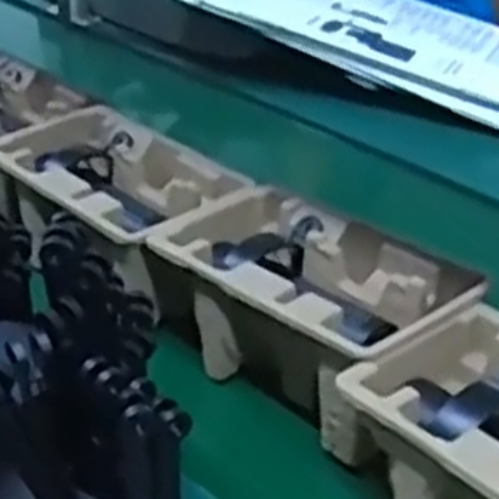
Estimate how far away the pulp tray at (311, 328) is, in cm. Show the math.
Edges: (147, 241), (486, 289)
Physical size ≈ 26.5 cm
Size in the image = √((486 - 147)² + (289 - 241)²) = 342 px
Focal length ≈ 1020 px
Distance from the camera = focal length × physical size / size in the image = 1020 × 26.5 / 342 = 79.0 cm
